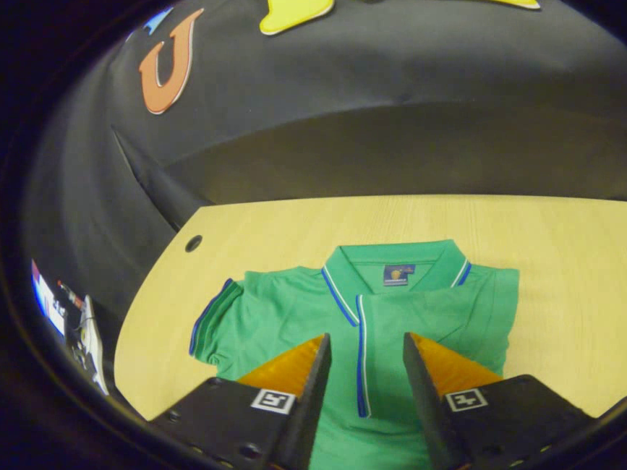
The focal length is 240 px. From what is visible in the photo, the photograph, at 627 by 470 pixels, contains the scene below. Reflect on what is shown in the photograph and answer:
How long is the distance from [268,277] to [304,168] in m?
0.202

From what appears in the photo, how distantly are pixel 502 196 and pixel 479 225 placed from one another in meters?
0.092

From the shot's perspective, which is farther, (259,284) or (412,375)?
(259,284)

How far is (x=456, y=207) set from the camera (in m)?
0.298

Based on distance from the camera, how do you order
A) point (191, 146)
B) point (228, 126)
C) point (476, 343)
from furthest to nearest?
point (191, 146)
point (228, 126)
point (476, 343)

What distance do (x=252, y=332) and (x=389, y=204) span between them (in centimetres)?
29.4

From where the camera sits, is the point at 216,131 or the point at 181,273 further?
the point at 181,273

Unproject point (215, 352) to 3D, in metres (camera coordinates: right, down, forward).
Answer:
(-0.143, 0.175, 0.257)

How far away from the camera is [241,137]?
1.140 feet

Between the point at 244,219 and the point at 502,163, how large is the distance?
48.2cm

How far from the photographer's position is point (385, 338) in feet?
0.643

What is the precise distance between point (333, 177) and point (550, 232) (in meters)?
0.355

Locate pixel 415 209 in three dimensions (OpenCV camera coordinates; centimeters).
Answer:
(15.4, -4.5, 32.7)

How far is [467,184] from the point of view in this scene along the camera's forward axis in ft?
0.915

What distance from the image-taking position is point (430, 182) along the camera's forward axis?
30.6cm

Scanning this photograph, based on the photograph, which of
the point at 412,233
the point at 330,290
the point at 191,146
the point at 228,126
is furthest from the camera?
the point at 191,146

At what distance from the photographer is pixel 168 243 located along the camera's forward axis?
71.4cm

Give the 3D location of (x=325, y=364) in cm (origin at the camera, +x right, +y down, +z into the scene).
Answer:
(0.3, 8.6, 11.7)

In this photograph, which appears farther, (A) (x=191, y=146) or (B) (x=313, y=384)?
(A) (x=191, y=146)

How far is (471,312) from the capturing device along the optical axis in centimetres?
17.8

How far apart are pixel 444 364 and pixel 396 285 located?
15.9 centimetres

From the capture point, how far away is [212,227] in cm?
52.4

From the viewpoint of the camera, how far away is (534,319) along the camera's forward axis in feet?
0.457
